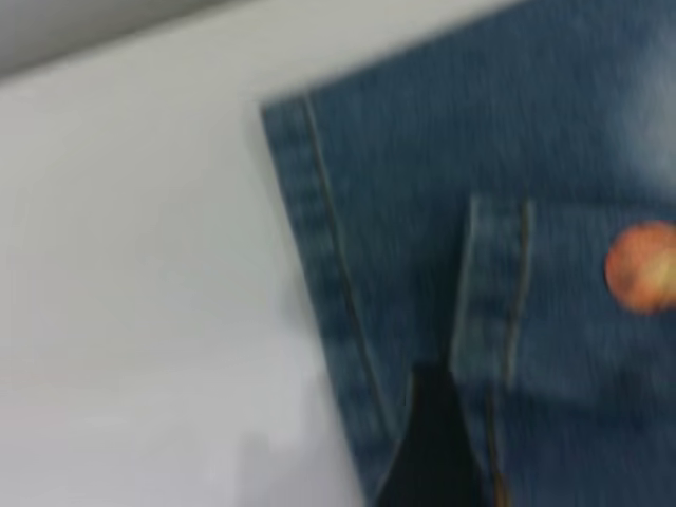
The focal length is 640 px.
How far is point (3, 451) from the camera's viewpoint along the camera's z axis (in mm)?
195

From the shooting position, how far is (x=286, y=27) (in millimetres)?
213

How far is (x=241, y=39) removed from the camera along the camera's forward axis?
0.706ft

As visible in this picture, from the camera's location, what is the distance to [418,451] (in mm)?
93

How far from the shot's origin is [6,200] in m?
0.215

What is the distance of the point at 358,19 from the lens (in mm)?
211

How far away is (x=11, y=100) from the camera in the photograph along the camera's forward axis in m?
0.224

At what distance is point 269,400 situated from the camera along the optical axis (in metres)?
0.185

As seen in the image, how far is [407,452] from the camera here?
0.307 ft
